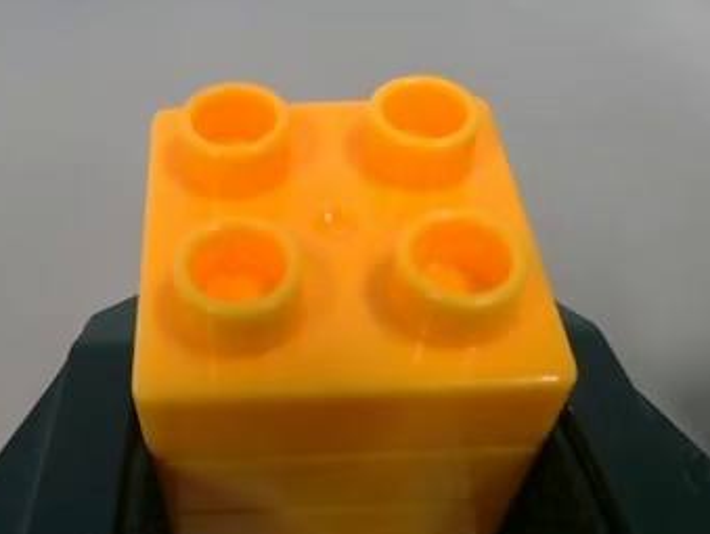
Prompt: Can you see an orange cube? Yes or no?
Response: Yes.

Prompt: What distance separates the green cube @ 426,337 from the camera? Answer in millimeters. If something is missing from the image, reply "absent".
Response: absent

